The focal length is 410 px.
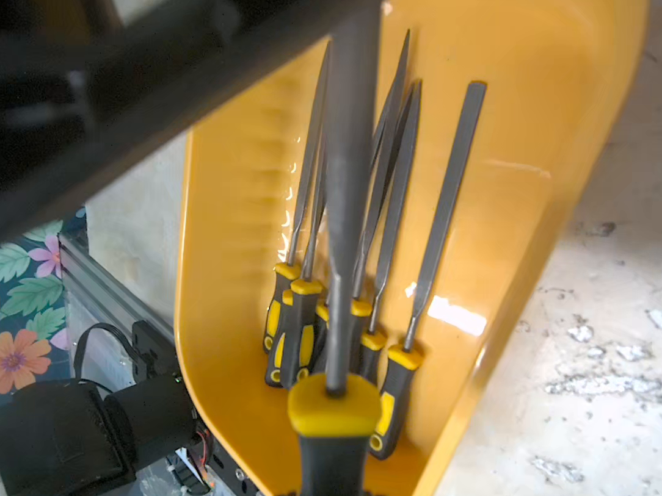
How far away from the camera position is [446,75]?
181 millimetres

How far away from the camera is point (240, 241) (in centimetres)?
23.0

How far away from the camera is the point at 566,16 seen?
0.506 ft

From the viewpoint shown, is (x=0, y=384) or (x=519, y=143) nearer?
(x=519, y=143)

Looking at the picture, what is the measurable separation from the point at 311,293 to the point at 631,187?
5.60 inches

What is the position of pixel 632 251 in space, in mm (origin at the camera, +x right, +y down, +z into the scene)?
(106, 2, 151)

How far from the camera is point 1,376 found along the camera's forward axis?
0.51 metres

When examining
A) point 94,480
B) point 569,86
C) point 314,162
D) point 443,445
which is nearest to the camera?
point 443,445

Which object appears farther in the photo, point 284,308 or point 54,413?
point 54,413

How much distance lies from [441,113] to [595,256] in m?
0.08

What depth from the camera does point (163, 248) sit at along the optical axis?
0.35m

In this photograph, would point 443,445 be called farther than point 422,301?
No

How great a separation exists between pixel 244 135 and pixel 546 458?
197mm

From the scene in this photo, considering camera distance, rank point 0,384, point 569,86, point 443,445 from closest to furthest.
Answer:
point 443,445 < point 569,86 < point 0,384

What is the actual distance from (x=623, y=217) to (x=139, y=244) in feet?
1.17

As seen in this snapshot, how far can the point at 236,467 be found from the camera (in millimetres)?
309

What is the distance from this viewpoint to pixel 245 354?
0.814 ft

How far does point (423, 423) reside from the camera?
0.21m

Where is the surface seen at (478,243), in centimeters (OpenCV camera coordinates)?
(6.3, -0.1, 18.1)

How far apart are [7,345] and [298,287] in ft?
1.63

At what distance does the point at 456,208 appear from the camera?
185 millimetres

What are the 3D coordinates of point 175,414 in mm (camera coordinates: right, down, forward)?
(-128, 128, 320)

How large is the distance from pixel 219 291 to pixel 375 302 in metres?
0.09
